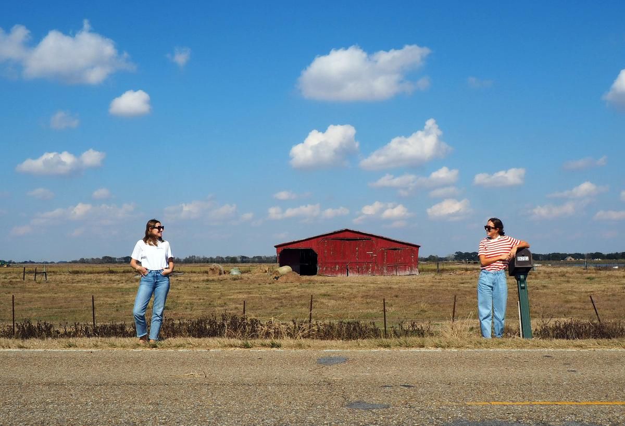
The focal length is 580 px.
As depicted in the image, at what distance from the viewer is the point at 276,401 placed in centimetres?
473

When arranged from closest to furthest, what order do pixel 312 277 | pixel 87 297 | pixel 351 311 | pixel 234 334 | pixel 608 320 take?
pixel 234 334
pixel 608 320
pixel 351 311
pixel 87 297
pixel 312 277

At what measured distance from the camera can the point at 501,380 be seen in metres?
5.36

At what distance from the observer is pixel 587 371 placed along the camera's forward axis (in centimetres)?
575

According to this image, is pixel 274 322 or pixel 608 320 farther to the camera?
pixel 608 320

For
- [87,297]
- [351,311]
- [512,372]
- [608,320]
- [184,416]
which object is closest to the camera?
[184,416]

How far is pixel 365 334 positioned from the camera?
9766mm

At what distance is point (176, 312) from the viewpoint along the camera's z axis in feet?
67.8

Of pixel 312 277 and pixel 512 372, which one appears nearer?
pixel 512 372

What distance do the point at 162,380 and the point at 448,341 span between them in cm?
370

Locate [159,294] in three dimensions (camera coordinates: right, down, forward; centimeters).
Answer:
(-217, 116, 817)

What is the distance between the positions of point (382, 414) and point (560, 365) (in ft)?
8.72

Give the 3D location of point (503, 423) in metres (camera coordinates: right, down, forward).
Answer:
(1.37, 1.51, 4.12)

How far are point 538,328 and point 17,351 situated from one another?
9.96 metres

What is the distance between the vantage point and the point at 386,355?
6738 mm

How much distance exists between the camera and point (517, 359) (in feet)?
20.9

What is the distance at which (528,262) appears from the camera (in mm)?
8125

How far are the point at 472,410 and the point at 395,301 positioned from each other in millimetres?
20823

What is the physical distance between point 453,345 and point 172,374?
3508 mm

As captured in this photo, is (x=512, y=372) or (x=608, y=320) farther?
(x=608, y=320)

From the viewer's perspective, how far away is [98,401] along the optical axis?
4.81 meters

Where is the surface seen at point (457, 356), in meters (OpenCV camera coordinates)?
(1.66, 1.64, 6.59)

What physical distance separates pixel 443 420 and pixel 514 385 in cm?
132
